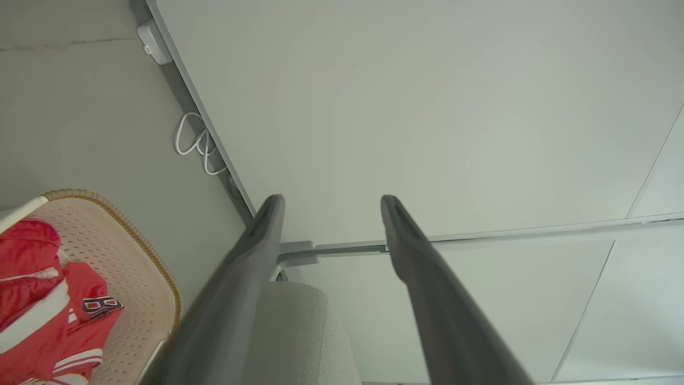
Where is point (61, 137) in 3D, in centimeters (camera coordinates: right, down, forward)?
(-48.2, -8.1, 42.2)

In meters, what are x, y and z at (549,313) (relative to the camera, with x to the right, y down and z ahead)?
(0.831, 0.519, 1.008)

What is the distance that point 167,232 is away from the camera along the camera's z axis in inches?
24.44

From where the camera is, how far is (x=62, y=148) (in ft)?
1.389

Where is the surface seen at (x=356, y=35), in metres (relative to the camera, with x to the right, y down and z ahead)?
(0.032, -0.327, 0.567)

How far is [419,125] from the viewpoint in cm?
67.2

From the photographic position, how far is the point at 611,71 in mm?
555

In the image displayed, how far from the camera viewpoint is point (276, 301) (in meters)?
0.685

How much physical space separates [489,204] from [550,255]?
309 millimetres

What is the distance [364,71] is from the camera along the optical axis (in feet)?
1.997

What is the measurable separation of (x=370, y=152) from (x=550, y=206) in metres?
0.572

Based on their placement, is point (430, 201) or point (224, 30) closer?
point (224, 30)

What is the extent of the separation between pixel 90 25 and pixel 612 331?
6.494 ft

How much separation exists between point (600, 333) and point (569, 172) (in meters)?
0.905

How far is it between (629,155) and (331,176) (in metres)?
0.806

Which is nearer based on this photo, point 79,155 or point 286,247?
point 79,155

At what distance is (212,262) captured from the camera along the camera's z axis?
75.9 cm

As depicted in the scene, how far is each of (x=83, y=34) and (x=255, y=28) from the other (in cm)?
32.9

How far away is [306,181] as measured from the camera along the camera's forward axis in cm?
79.8

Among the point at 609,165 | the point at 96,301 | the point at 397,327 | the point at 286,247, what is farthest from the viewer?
the point at 397,327

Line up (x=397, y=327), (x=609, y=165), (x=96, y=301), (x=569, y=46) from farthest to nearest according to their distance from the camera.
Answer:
(x=397, y=327) > (x=609, y=165) > (x=569, y=46) > (x=96, y=301)

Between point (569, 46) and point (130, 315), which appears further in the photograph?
point (569, 46)

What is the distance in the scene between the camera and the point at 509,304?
3.288ft
